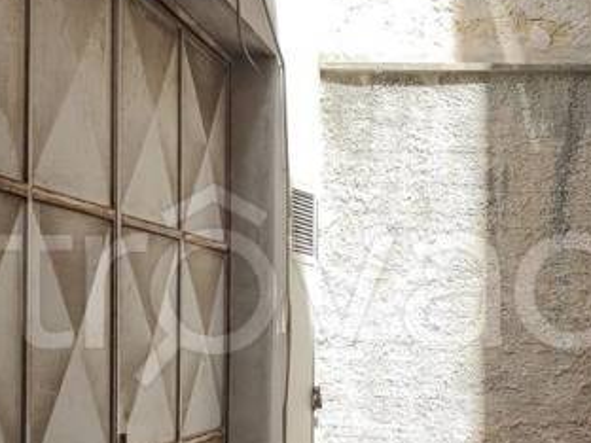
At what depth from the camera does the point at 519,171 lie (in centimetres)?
806

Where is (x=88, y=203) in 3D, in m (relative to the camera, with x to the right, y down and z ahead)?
(-0.76, -0.06, 4.65)

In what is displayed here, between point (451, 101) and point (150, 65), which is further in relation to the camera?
point (451, 101)

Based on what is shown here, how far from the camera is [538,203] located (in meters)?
8.01

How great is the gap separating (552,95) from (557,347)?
1724mm

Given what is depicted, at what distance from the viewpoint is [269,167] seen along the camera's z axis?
690 cm

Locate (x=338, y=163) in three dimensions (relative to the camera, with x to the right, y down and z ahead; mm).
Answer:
(305, -396, 8300)

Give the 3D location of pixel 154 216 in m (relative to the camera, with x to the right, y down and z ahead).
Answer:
(-0.61, -0.02, 5.49)

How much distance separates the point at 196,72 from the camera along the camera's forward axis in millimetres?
6255

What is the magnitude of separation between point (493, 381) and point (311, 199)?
1741mm

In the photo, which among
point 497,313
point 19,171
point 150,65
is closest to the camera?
point 19,171

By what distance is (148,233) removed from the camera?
17.7 ft

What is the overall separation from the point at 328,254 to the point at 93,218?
365 centimetres

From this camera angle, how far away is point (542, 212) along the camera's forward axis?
799cm

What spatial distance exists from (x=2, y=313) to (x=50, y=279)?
0.41m

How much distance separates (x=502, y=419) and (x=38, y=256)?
453 cm

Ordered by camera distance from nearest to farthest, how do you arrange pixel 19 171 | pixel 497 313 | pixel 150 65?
pixel 19 171 → pixel 150 65 → pixel 497 313

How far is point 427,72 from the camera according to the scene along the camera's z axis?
27.0ft

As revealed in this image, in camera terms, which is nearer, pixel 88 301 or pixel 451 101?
pixel 88 301

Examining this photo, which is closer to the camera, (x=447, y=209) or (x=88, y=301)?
(x=88, y=301)

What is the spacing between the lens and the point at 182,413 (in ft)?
19.4

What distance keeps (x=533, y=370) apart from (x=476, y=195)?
1250mm

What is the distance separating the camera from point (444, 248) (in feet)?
26.6
